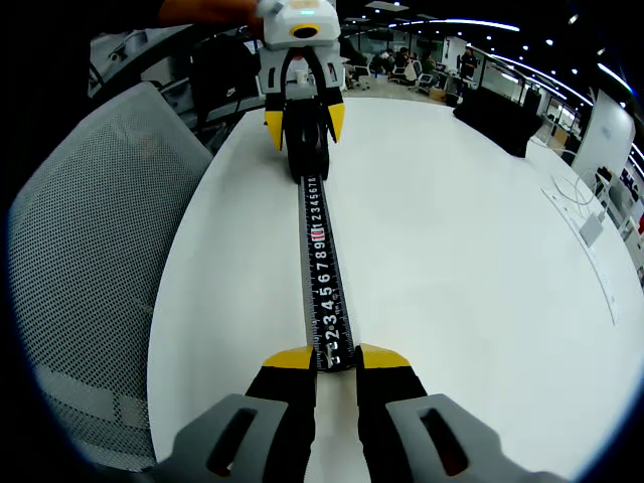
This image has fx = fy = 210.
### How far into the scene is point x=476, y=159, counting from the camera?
11 inches.

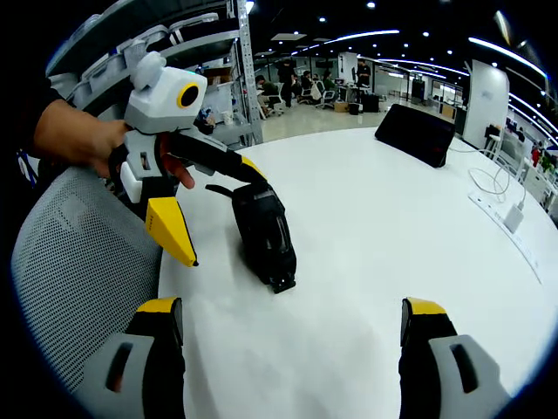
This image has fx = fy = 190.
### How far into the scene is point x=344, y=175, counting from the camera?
13 inches.

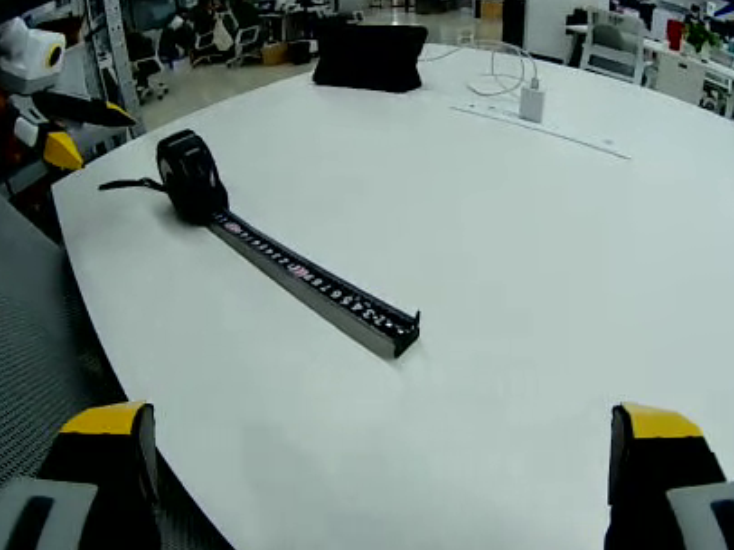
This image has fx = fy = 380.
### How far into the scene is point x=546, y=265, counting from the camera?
12 inches.

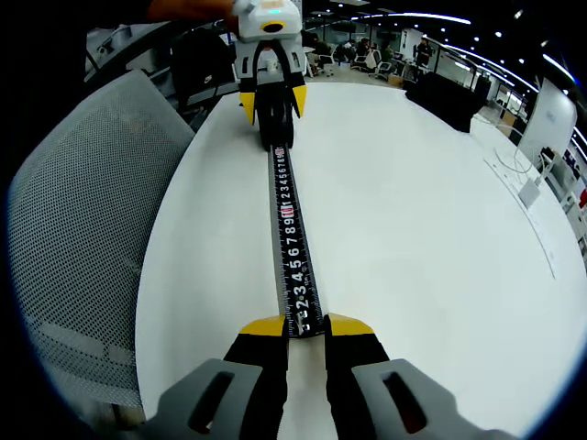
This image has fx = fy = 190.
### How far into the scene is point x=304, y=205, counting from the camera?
7 inches.

